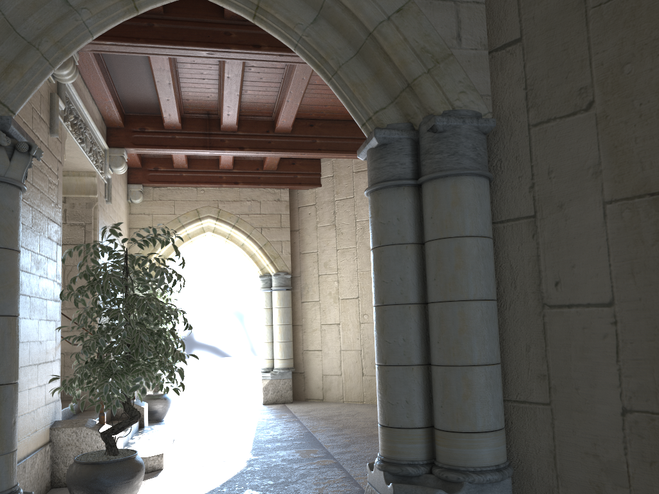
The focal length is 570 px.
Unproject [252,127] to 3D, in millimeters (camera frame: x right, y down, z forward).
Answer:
(-846, -1605, 6270)

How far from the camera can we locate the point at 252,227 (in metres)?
7.80

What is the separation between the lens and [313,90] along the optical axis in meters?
5.65

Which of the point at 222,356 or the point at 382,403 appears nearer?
the point at 382,403

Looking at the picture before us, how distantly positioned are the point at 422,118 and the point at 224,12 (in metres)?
2.34

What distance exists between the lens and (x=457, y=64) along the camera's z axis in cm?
216

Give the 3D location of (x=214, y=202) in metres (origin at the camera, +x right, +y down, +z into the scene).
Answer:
(-1.56, -0.97, 7.73)

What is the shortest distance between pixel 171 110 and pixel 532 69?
4243mm

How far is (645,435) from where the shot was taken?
1777mm

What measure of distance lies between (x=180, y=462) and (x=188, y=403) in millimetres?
3781

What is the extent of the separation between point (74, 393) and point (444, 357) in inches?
87.4

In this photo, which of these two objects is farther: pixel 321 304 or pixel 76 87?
pixel 321 304

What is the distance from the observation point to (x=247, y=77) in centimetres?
531

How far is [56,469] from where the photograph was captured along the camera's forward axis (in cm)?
373

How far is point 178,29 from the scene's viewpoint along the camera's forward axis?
3918mm

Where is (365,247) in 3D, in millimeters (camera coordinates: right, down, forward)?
(467, -343, 7461)

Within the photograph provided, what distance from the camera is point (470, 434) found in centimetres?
200

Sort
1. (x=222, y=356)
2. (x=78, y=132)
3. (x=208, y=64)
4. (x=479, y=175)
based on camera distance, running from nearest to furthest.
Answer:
(x=479, y=175)
(x=78, y=132)
(x=208, y=64)
(x=222, y=356)

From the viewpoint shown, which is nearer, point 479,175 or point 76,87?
point 479,175

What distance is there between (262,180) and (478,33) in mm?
5763

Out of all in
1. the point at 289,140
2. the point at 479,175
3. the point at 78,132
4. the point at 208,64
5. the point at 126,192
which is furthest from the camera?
the point at 126,192

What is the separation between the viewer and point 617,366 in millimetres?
1850

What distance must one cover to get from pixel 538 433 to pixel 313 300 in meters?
5.89
